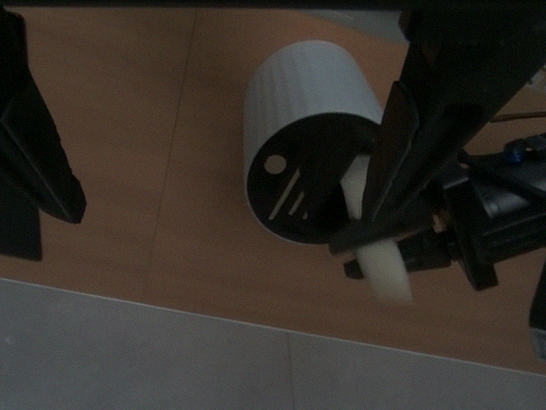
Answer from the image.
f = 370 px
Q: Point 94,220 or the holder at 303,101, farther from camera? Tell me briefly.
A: The farther one is point 94,220.
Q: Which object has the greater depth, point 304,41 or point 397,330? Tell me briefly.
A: I'd go with point 397,330.
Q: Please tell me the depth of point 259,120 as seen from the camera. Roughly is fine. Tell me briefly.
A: 14 inches or so.
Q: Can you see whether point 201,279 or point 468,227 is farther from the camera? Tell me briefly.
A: point 201,279
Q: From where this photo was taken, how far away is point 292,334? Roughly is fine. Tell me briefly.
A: Around 32 inches.
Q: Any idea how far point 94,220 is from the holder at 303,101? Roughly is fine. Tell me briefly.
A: Around 18 inches.
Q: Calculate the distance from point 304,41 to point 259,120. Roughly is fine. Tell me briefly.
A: Close to 6 inches.
